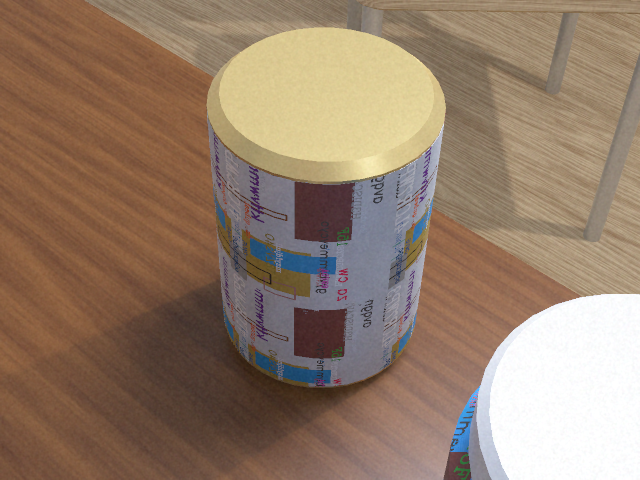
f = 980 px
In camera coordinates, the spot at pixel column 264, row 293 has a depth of 13 inches.
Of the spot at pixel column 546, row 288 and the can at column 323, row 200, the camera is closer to the can at column 323, row 200.
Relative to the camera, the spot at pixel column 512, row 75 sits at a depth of 74 inches.
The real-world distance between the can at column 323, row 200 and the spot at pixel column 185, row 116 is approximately 8 inches.
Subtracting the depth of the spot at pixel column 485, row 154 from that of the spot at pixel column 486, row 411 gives -61 inches.
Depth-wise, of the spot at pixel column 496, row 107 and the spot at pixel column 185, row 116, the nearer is the spot at pixel column 185, row 116.
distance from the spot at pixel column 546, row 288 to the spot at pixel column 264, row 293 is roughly 5 inches
